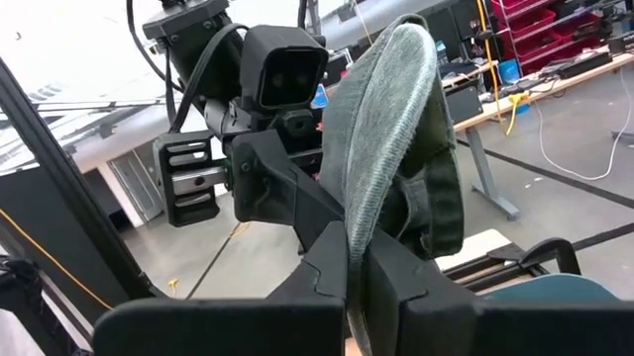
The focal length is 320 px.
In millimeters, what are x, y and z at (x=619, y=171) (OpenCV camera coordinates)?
(2153, -58, 2247)

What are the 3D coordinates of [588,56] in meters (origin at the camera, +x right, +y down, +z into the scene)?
(1.750, -0.796, 2.033)

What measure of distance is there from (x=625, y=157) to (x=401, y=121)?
322.9cm

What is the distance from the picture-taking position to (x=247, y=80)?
0.735ft

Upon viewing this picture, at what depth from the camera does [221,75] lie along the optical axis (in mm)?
250

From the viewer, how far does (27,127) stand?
1.823ft

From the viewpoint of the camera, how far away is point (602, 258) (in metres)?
1.67

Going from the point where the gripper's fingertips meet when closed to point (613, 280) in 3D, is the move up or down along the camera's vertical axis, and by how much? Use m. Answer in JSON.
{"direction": "down", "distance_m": 0.473}

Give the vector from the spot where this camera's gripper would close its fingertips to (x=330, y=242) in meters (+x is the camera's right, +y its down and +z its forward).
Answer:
(-0.007, -0.002, -0.024)

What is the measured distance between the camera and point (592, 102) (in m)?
3.53

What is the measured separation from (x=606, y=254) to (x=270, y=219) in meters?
2.19

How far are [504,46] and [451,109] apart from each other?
3226 mm

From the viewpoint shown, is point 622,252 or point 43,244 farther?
point 43,244

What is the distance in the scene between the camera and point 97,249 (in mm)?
610

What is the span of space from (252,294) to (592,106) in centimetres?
406.0

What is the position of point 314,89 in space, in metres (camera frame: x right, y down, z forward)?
(-0.003, -0.069, 0.242)

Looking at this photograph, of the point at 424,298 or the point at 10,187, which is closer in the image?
the point at 424,298

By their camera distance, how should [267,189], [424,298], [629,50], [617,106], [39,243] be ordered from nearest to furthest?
1. [424,298]
2. [267,189]
3. [629,50]
4. [39,243]
5. [617,106]

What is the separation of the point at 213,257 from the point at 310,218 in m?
4.09

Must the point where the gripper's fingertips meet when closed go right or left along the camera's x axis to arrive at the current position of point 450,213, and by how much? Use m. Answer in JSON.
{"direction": "right", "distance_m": 0.039}

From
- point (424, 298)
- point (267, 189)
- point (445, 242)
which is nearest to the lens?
point (424, 298)

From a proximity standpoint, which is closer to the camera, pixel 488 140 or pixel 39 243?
pixel 39 243

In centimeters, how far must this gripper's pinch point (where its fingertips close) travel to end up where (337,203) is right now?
5.4

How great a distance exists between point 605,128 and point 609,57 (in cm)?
129.4

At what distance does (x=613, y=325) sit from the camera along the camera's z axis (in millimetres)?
33

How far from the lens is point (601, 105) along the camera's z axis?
3.35m

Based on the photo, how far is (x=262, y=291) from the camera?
2.80m
